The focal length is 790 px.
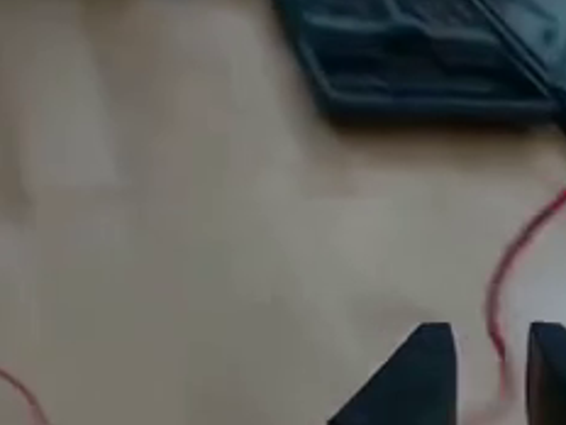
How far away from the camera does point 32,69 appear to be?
0.488 meters

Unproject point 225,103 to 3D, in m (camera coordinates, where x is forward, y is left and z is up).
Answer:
(0.492, 0.033, 0.065)

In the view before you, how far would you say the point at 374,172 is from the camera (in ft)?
1.516

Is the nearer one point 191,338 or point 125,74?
point 191,338

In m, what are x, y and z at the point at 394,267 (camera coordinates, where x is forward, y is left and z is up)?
(0.403, -0.057, -0.028)

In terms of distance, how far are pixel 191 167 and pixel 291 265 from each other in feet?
0.284

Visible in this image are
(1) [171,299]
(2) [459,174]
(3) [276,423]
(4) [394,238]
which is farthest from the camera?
(2) [459,174]

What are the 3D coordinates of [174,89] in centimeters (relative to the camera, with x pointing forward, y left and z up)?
(49.7, 6.3, 7.4)

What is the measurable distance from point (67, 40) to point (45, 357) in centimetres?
25.1

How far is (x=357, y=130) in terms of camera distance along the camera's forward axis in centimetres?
49.4

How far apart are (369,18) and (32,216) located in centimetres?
28.8

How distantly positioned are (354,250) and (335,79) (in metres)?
0.145

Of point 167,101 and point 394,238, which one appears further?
point 167,101

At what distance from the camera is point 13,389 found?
31.9cm

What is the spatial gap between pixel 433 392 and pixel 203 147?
0.385 meters

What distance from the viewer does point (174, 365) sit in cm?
33.7

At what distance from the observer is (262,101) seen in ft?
1.645

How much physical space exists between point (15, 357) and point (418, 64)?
33.2 centimetres

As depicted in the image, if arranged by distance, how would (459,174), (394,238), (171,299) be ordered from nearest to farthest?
(171,299) < (394,238) < (459,174)

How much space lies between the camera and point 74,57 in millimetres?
504

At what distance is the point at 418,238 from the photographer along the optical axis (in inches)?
16.66

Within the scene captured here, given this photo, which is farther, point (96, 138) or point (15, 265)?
point (96, 138)

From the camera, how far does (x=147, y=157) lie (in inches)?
17.32
